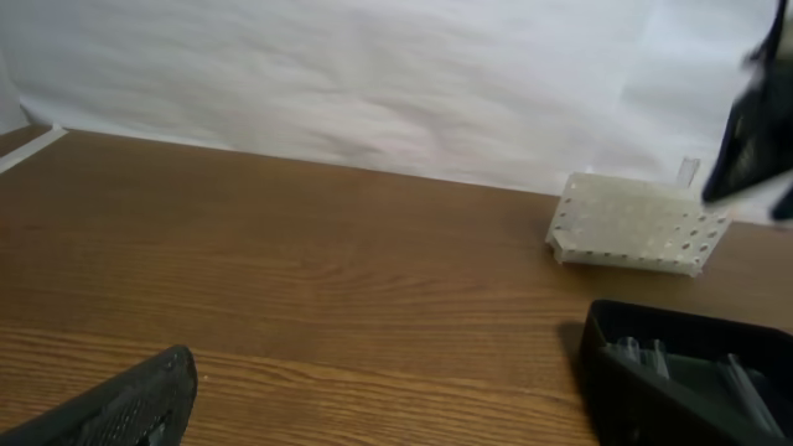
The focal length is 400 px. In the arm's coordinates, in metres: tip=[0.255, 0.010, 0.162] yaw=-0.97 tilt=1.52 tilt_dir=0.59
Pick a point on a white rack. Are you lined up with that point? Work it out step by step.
White rack: pixel (633, 223)
Where the gripper would land if lowered vertically: below the picture
Error right in the picture: about 0.282 m
Error up in the picture: about 0.332 m
Picture right, in the arm's axes = (cos(yaw), sin(yaw)) = (cos(-0.97), sin(-0.97)) = (0.565, -0.825)
Picture up, in the arm's axes = (-sin(yaw), cos(yaw)) = (0.825, 0.565)
Move = error right * picture right + error up * picture up = 0.282 * (0.565, -0.825) + 0.332 * (0.825, 0.565) = (0.433, -0.045) m
Goal = tip + move = (0.255, 0.010) + (0.433, -0.045) = (0.688, -0.035) m
Length of the move = sqrt(0.433^2 + (-0.045)^2) = 0.435 m
Lined up (within 0.02 m)? 0.435 >= 0.02, so no
